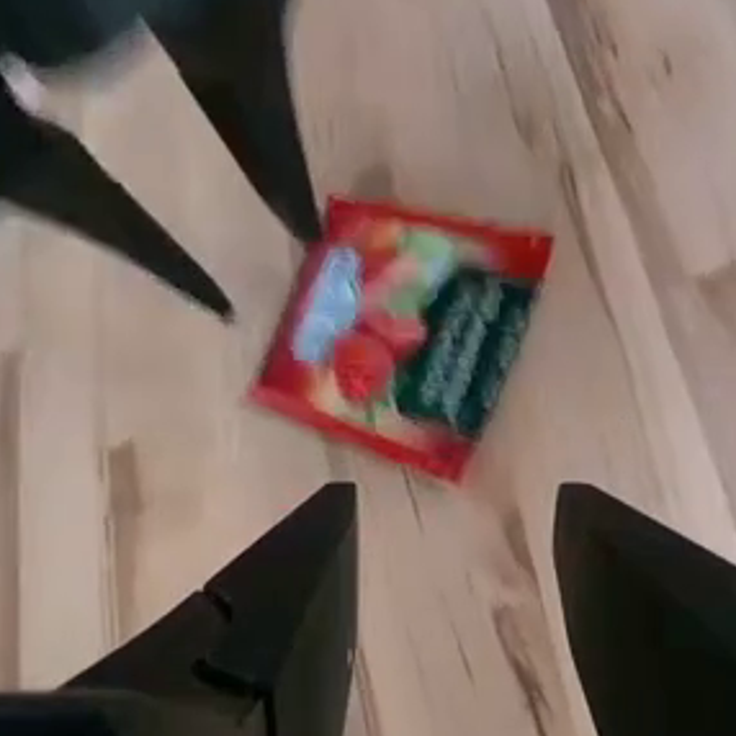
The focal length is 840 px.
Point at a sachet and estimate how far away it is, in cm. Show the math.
Position in the image: (407, 333)
Endpoints: (356, 443), (448, 213)
Size in pixels = sqrt((448 - 356)**2 + (443 - 213)**2) = 248 px
Physical size ~ 6.6 cm
Depth = focal length * physical size / size in pixels = 840 * 6.6 / 248 = 22.4 cm
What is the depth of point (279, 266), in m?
0.254
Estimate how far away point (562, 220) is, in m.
0.209
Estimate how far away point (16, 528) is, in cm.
28.4
